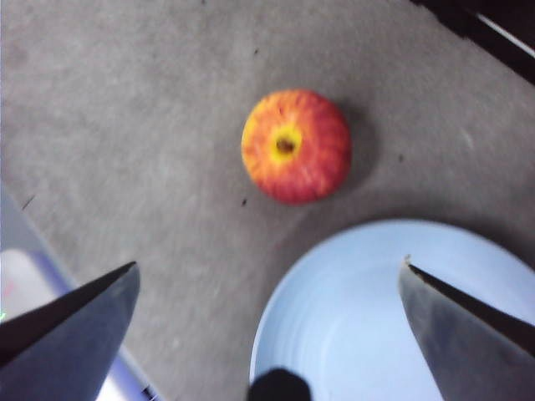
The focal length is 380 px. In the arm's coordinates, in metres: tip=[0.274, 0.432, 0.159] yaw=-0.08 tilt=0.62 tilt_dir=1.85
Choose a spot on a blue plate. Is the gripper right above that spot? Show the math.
Blue plate: pixel (333, 326)
Spot straight below the gripper: (315, 275)
Offset right in the image ≈ 0.009 m
Offset up in the image ≈ -0.034 m
Image right, in the arm's axes = (cos(yaw), sin(yaw)) = (cos(-0.08), sin(-0.08)) = (0.997, -0.080)
Image up, in the arm's axes = (-sin(yaw), cos(yaw)) = (0.080, 0.997)
Move = offset right × image right + offset up × image up = 0.009 × (0.997, -0.080) + (-0.034) × (0.080, 0.997) = (0.006, -0.035) m
Goal = tip + move = (0.274, 0.432) + (0.006, -0.035) = (0.280, 0.397) m
Length of the move = √(0.006² + (-0.035)²) = 0.036 m
Lined up (within 0.02 m)? 0.036 ≥ 0.02, so no
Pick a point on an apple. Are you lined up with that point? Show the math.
Apple: pixel (296, 139)
Spot straight below the gripper: (315, 275)
Offset right in the image ≈ -0.004 m
Offset up in the image ≈ 0.076 m
Image right, in the arm's axes = (cos(yaw), sin(yaw)) = (cos(-0.08), sin(-0.08)) = (0.997, -0.080)
Image up, in the arm's axes = (-sin(yaw), cos(yaw)) = (0.080, 0.997)
Move = offset right × image right + offset up × image up = -0.004 × (0.997, -0.080) + 0.076 × (0.080, 0.997) = (0.002, 0.076) m
Goal = tip + move = (0.274, 0.432) + (0.002, 0.076) = (0.276, 0.508) m
Length of the move = √(0.002² + 0.076²) = 0.076 m
Lined up (within 0.02 m)? 0.076 ≥ 0.02, so no
